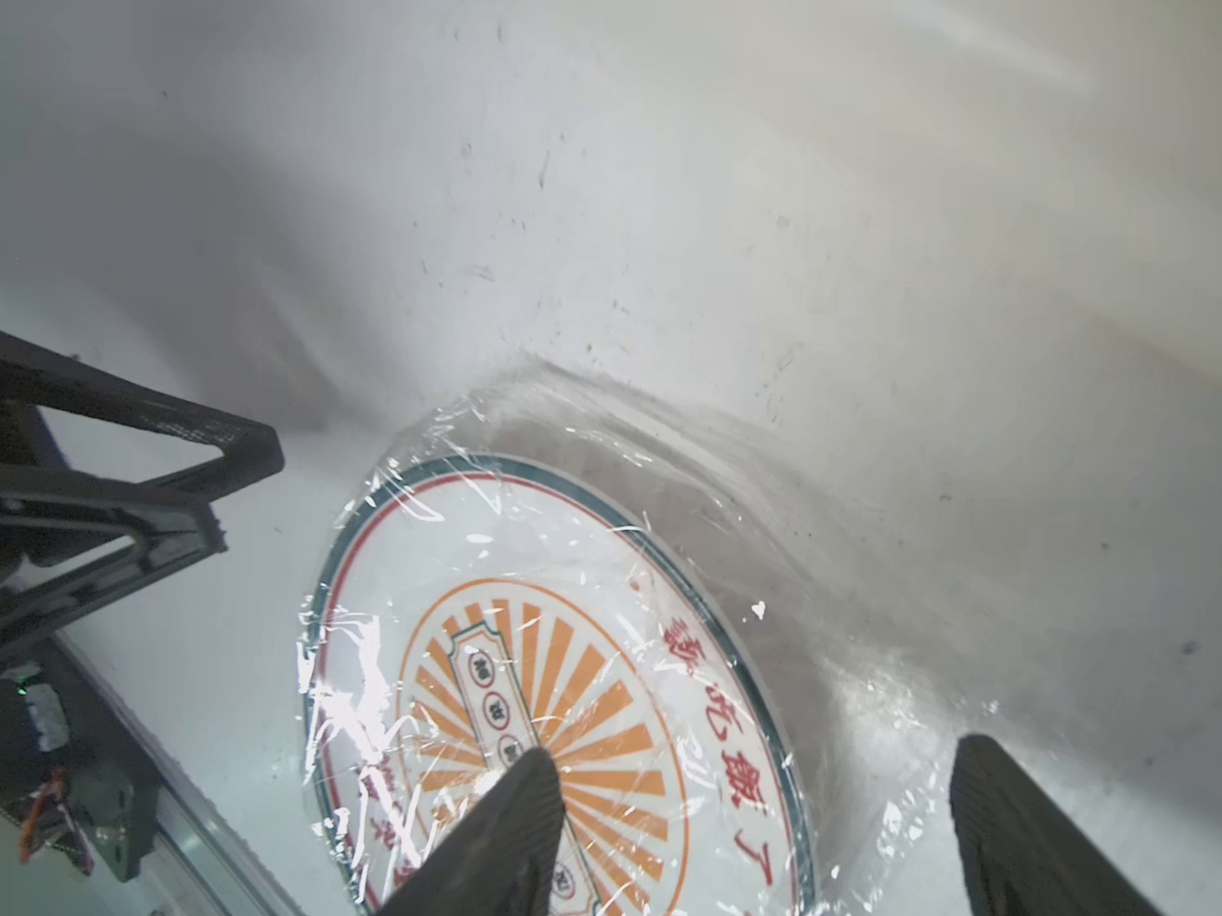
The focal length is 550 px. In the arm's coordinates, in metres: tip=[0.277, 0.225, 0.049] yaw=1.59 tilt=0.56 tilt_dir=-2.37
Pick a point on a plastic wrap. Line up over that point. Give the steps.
Plastic wrap: pixel (875, 686)
Where the gripper would land: (758, 664)
Gap right in the image ~ 0.026 m
Gap up in the image ~ -0.002 m
Image right, in the arm's axes = (cos(yaw), sin(yaw)) = (cos(1.59), sin(1.59)) = (-0.019, 1.000)
Image up, in the arm's axes = (-sin(yaw), cos(yaw)) = (-1.000, -0.019)
Move = gap right * image right + gap up * image up = 0.026 * (-0.019, 1.000) + (-0.002) * (-1.000, -0.019) = (0.002, 0.026) m
Target = tip + move = (0.277, 0.225) + (0.002, 0.026) = (0.279, 0.251) m
Distance to move = sqrt(0.002**2 + 0.026**2) = 0.026 m
Lined up before moving (within 0.02 m)? 0.026 >= 0.02, so no
